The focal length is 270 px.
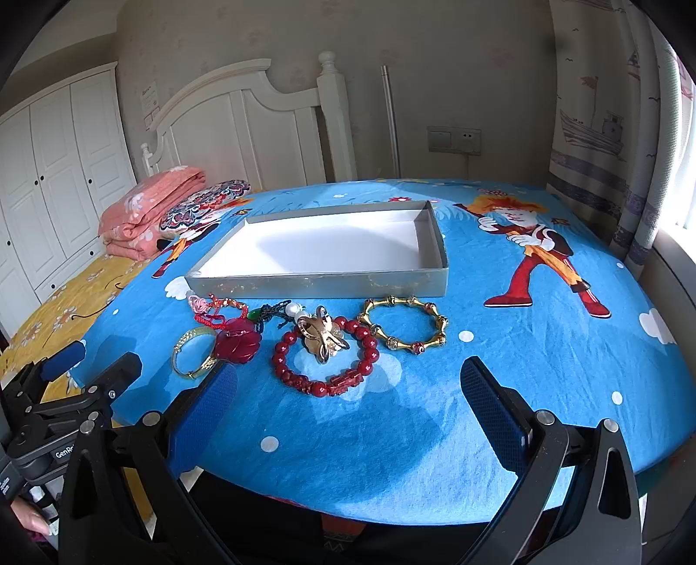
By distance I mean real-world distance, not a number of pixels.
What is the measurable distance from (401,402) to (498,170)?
843 mm

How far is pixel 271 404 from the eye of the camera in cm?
17.7

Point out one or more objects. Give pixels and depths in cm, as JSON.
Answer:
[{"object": "gold flower-shaped ornament", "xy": [323, 338], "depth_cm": 20.2}, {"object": "blue cartoon-print cloth", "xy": [500, 368], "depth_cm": 17.1}, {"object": "white floor", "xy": [333, 245], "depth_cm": 34.7}]

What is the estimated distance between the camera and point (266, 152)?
978 mm

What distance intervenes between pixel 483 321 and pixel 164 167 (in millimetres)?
1893

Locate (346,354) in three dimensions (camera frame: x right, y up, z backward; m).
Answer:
(-0.003, -0.053, -0.207)

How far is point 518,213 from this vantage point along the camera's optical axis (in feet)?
1.238

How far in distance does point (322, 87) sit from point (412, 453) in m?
0.967

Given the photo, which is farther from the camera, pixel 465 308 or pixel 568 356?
pixel 465 308

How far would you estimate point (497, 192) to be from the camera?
466mm

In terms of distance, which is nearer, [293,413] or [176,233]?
[293,413]

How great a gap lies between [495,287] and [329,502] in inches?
9.34

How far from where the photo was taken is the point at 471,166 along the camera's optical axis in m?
0.751

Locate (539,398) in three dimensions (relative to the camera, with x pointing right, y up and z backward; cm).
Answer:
(13.3, -7.8, -14.2)

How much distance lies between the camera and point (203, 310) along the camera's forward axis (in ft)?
0.859

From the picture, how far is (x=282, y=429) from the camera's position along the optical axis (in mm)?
160

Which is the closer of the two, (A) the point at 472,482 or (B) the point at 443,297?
(A) the point at 472,482

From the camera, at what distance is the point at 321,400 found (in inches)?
6.96
